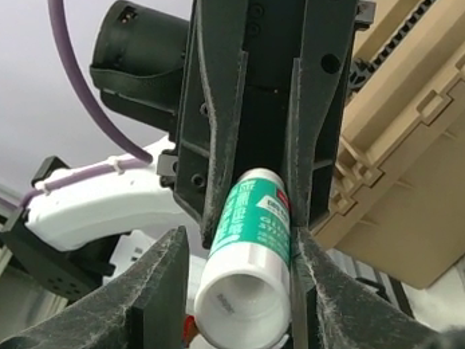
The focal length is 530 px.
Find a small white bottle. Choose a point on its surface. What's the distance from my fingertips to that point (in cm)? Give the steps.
Where the fingertips would meet: at (236, 238), depth ≈ 14.9 cm
Small white bottle: at (243, 309), depth ≈ 10.7 cm
Forward = object depth - fingertip depth = 10.7 - 14.9 = -4.2 cm
Right of the fingertips ≈ 0.3 cm
Down from the fingertips ≈ 0.9 cm
Straight-line distance = √(forward² + right² + down²) = √((-4.2)² + 0.3² + 0.9²) = 4.3 cm
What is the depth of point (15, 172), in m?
0.799
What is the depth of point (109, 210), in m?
0.433
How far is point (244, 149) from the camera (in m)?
0.196
